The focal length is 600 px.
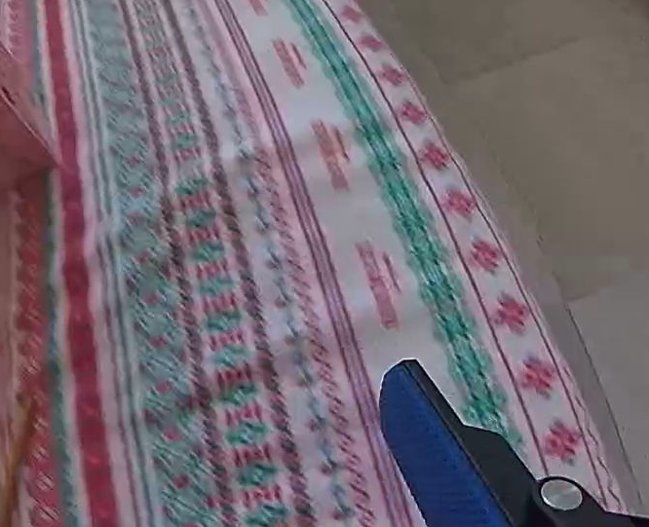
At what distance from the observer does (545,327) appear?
24.4cm

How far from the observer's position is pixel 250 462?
0.759 ft

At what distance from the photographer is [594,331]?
1.795ft

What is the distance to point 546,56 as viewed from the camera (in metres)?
0.691

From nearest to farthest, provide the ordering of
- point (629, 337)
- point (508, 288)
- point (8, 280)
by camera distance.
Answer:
point (508, 288) < point (8, 280) < point (629, 337)

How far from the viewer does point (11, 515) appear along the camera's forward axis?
228 mm

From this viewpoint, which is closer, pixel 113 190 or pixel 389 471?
pixel 389 471

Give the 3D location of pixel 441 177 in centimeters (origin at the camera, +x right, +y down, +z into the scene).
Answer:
(5.6, -3.9, 27.7)

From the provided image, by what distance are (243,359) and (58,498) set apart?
103 millimetres

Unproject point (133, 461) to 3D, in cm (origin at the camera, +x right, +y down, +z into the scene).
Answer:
(-7.7, 8.6, 23.7)

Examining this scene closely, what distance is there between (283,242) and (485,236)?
0.092 m

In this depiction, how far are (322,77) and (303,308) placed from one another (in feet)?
0.427

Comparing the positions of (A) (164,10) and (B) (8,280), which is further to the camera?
(A) (164,10)

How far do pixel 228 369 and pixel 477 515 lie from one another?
0.179 meters

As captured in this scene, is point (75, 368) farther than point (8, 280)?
No

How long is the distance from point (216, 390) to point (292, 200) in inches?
3.72

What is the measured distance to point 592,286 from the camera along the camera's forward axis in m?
0.565

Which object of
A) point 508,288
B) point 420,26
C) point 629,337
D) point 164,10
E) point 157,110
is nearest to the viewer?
point 508,288

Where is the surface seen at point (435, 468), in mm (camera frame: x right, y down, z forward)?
(19, 33, 94)

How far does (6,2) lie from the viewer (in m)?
0.398

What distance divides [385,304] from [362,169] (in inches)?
2.67

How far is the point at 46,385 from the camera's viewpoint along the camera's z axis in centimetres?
25.6

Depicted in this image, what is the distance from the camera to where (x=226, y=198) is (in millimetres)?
285
